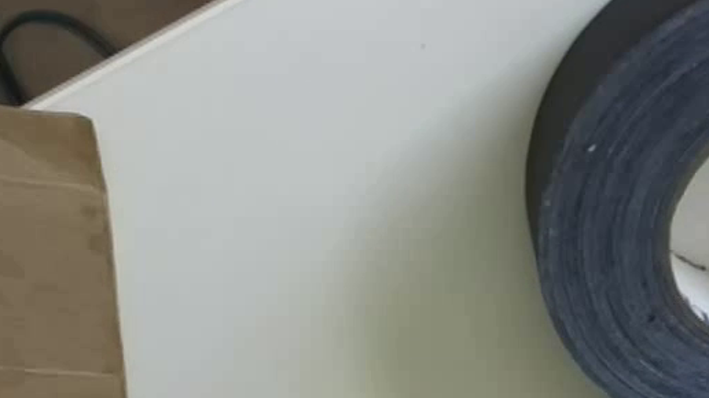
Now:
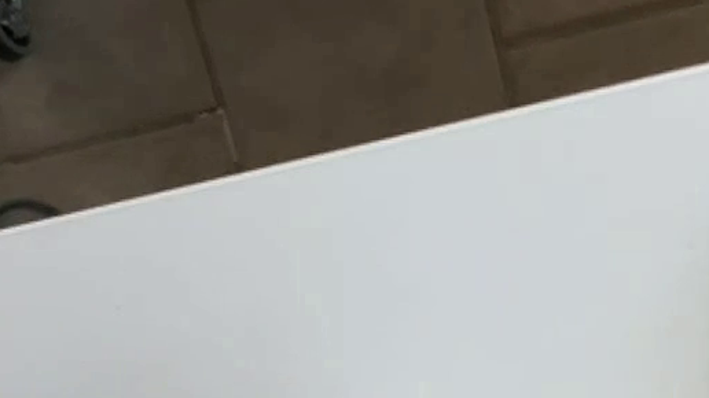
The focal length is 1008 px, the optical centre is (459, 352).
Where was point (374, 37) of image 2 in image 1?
out of view
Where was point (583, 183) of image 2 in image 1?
out of view
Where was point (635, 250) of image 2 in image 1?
out of view
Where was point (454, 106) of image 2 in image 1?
out of view
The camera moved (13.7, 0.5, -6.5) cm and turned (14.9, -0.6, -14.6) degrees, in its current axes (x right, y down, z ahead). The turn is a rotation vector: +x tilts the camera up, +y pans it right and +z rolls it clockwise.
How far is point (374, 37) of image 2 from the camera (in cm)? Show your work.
Match in image 1: out of view, so can't triangulate
Estimated depth ~ 107.6 cm
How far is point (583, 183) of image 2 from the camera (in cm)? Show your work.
Match in image 1: out of view, so can't triangulate
Estimated depth ~ 36.3 cm
